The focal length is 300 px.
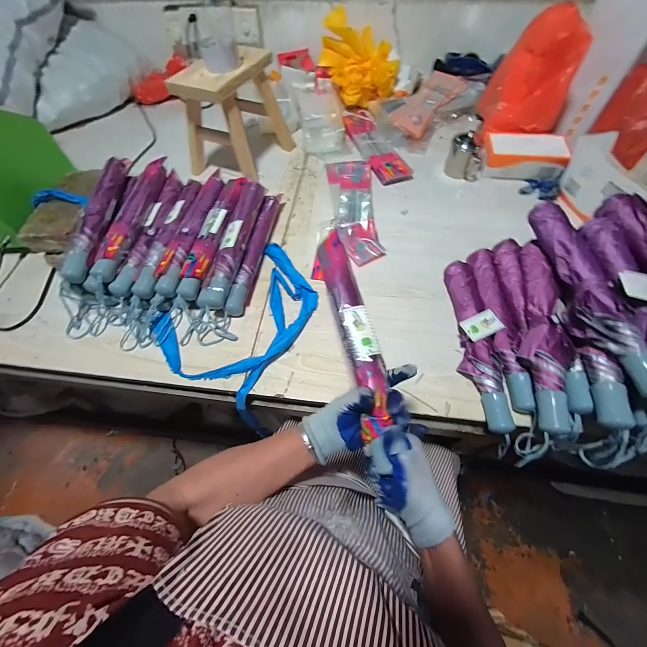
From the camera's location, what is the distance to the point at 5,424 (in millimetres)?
1222

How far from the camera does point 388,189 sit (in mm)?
785

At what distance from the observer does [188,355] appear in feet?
1.881

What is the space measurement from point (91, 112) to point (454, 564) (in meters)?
1.407

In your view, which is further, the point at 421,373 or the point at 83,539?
the point at 421,373

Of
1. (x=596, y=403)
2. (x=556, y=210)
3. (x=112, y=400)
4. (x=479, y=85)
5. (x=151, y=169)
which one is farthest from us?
(x=112, y=400)

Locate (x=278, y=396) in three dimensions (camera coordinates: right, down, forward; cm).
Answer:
(-7.9, 12.9, 52.5)

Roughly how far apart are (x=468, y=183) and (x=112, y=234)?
860 mm

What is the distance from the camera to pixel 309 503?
36.2 centimetres

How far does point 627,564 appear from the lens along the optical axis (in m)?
0.936

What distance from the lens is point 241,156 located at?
755mm

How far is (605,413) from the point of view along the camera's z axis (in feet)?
1.350

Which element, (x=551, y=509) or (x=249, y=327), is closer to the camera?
(x=249, y=327)

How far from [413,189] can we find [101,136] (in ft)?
3.347

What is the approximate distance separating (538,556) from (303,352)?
1.067m

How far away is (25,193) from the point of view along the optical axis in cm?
72.8

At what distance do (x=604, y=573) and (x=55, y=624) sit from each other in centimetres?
144.8

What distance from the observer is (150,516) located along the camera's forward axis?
0.860 feet

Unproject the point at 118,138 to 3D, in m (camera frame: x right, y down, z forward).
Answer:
(-0.685, -0.619, 0.996)

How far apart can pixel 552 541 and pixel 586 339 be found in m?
0.948

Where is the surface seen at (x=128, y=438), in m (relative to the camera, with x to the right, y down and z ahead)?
(-0.798, 0.471, 1.221)

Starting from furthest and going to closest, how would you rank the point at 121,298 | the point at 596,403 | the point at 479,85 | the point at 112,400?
1. the point at 112,400
2. the point at 479,85
3. the point at 121,298
4. the point at 596,403

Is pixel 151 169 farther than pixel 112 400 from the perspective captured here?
No
